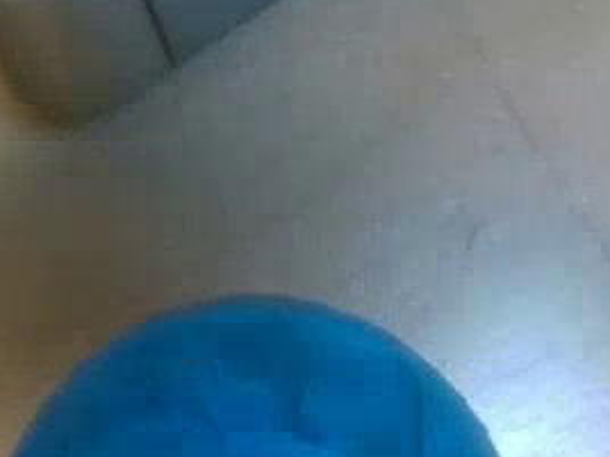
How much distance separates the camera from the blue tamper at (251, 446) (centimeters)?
11.4cm.
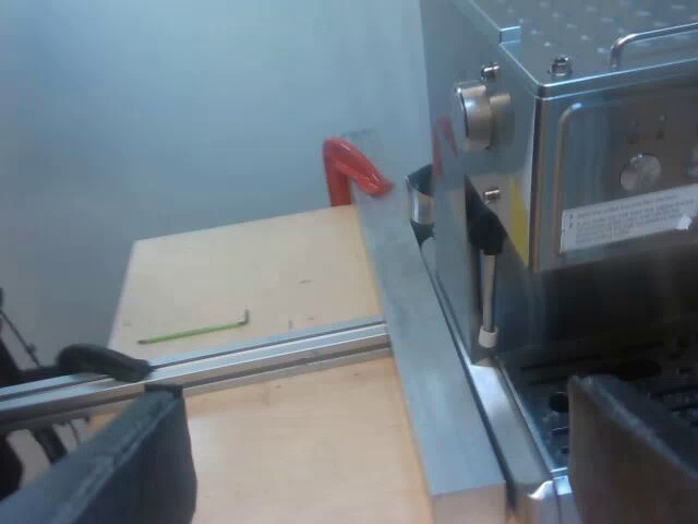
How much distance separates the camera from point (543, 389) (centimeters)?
49.0cm.
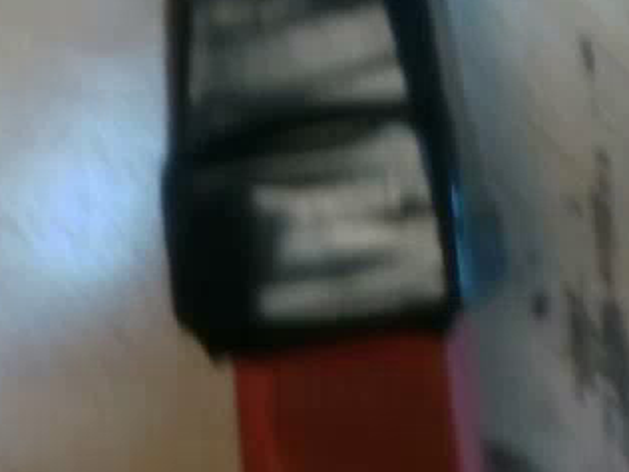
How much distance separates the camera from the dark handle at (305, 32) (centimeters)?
9.9cm.
